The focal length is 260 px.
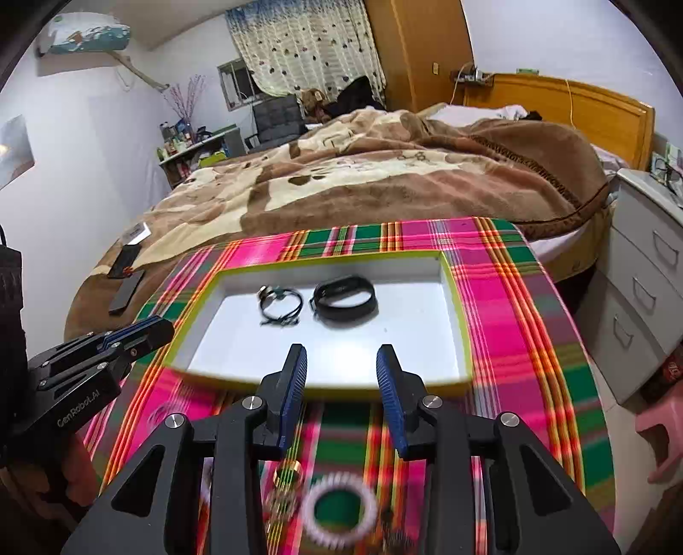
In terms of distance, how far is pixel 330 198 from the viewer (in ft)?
2.093

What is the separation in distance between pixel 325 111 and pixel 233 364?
2358 millimetres

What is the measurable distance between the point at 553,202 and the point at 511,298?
46.0 centimetres

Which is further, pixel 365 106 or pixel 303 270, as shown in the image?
pixel 365 106

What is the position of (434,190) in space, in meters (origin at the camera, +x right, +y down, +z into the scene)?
(0.229, -0.231, 0.573)

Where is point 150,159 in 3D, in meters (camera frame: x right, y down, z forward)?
(-1.695, -1.136, 1.691)

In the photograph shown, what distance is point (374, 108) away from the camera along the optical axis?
200.9 cm

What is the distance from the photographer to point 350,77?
1918 mm

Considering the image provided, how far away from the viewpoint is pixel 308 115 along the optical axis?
81.21 inches

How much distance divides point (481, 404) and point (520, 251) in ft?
0.729

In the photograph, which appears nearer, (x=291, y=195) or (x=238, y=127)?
(x=291, y=195)

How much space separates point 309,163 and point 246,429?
1033 mm

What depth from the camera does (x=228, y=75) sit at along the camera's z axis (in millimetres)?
1799

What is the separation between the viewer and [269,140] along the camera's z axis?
6.853 ft

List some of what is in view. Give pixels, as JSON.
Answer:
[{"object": "white beaded bracelet", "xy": [339, 515]}]

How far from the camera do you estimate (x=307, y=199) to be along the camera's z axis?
658 millimetres

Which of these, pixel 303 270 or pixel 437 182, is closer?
pixel 303 270

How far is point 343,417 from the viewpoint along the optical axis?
18.6cm
